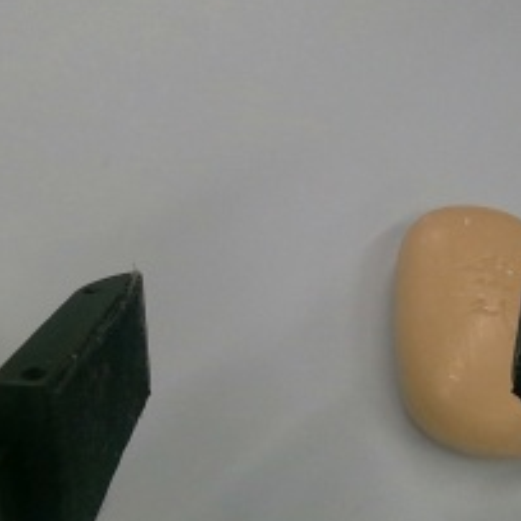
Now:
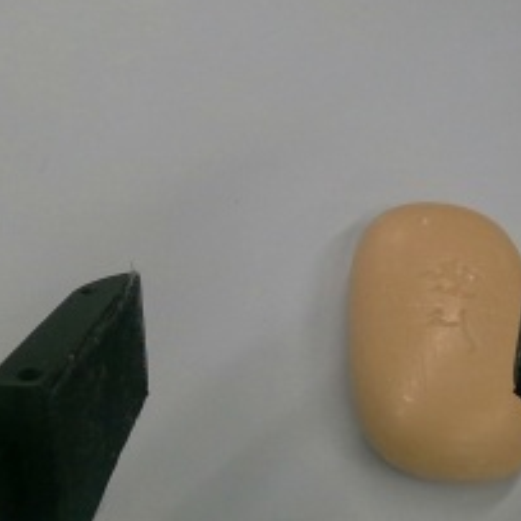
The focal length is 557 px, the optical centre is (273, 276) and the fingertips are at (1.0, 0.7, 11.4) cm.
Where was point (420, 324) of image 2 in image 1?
[463, 313]
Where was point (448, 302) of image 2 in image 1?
[489, 293]
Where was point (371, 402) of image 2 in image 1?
[416, 382]
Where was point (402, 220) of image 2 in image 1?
[444, 221]
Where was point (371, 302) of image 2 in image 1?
[417, 292]
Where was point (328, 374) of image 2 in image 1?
[373, 358]
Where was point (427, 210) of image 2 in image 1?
[468, 212]
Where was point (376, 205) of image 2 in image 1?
[419, 207]
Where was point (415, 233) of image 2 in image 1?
[457, 232]
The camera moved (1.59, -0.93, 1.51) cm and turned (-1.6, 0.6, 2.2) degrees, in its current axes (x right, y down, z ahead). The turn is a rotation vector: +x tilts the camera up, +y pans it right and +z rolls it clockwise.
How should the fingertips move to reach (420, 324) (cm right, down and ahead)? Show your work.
Same point in image 1: (463, 313)
Lens distortion: small
Without the rotation = (463, 313) rotated by (1.6, -0.6, -2.2) degrees = (457, 290)
Disparity in x = 457 - 420 = 37 px
Pixels from centre = 457 - 273 = 184 px
Depth = (focal length * move right - pixels from centre * move ahead) / disparity = (557 * 1.59 - 184 * 1.51) / 37 = (885.63 - 277.84) / 37 = 607.79 / 37 = 16.4 cm
Right of the camera = (x - centre x) * depth / focal length = (420 - 273) * 16.4 / 557 = 4.3 cm
Down from the camera = (y - centre y) * depth / focal length = (324 - 276) * 16.4 / 557 = 1.4 cm
From the fingertips = (right, down, depth) - fingertips = (4.3, 1.4, 16.4) - (1.0, 0.7, 11.4) = (3.3, 0.7, 5.0) cm
Would closing now pinch that exact spot? no
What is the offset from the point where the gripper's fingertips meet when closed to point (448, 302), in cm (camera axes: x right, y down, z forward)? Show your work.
Same point in image 1: (489, 293)
Lens distortion: small
Without the rotation = (489, 293) rotated by (1.6, -0.6, -2.2) degrees = (482, 269)
Disparity in x = 482 - 448 = 34 px
Pixels from centre = 482 - 273 = 209 px
Depth = (focal length * move right - pixels from centre * move ahead) / disparity = (557 * 1.59 - 209 * 1.51) / 34 = (885.63 - 315.59) / 34 = 570.04 / 34 = 16.8 cm
Right of the camera = (x - centre x) * depth / focal length = (448 - 273) * 16.8 / 557 = 5.3 cm
Down from the camera = (y - centre y) * depth / focal length = (302 - 276) * 16.8 / 557 = 0.8 cm
From the fingertips = (right, down, depth) - fingertips = (5.3, 0.8, 16.8) - (1.0, 0.7, 11.4) = (4.3, 0.1, 5.4) cm
Would closing now pinch that exact spot? no
